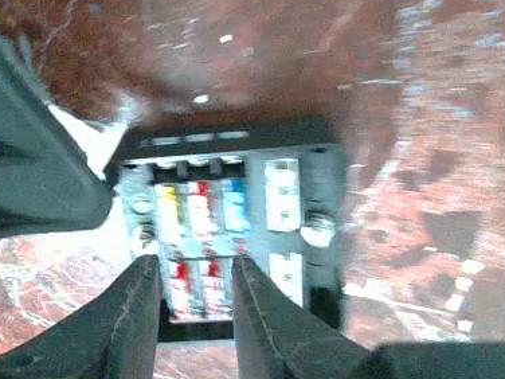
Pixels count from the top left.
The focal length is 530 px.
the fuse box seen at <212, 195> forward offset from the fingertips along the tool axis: 4 cm.
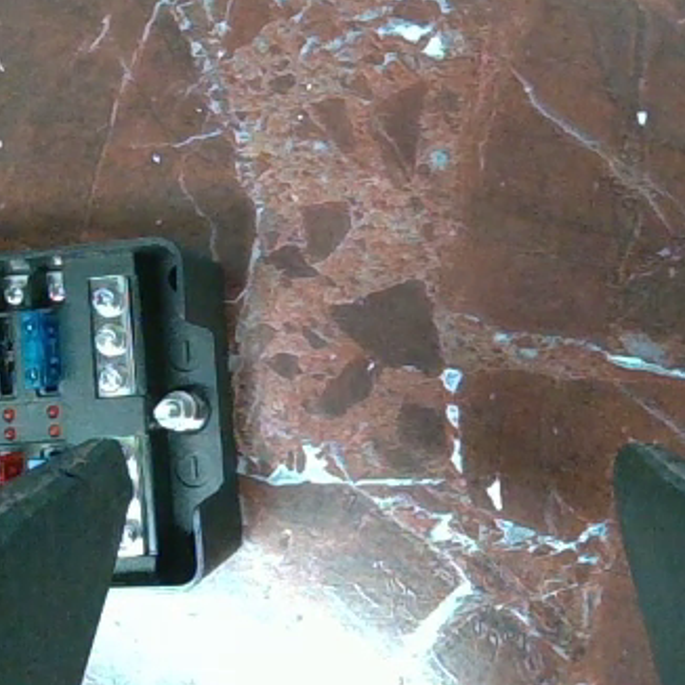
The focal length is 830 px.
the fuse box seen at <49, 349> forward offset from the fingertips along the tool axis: 5 cm.
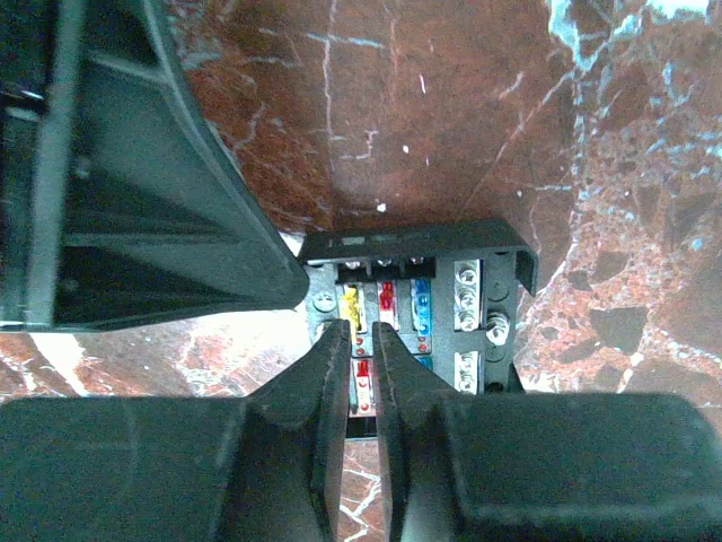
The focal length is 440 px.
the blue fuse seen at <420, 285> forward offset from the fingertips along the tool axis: 2 cm.
